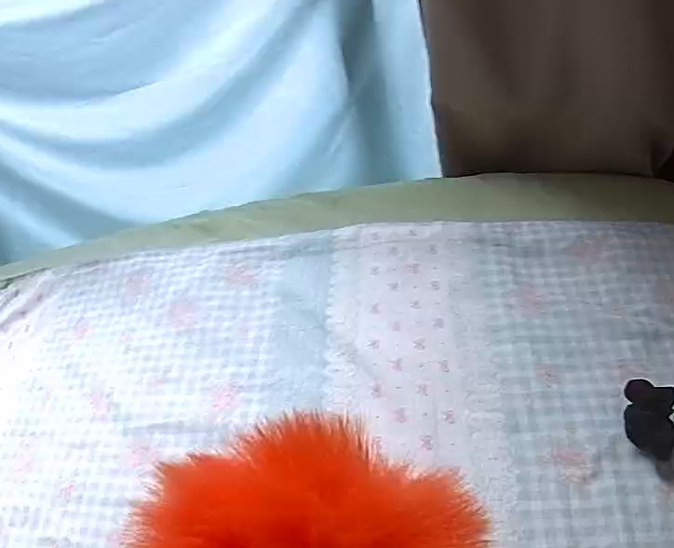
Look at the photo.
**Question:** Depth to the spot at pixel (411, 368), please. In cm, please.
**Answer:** Approximately 57.9 centimetres.

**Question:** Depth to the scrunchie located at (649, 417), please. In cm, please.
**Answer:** Approximately 44.0 centimetres.

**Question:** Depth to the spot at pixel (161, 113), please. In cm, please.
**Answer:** Approximately 102.6 centimetres.

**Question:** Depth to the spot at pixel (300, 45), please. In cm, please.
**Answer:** Approximately 94.4 centimetres.

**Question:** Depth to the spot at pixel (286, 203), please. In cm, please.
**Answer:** Approximately 86.9 centimetres.

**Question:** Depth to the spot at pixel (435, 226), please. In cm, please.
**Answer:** Approximately 74.2 centimetres.

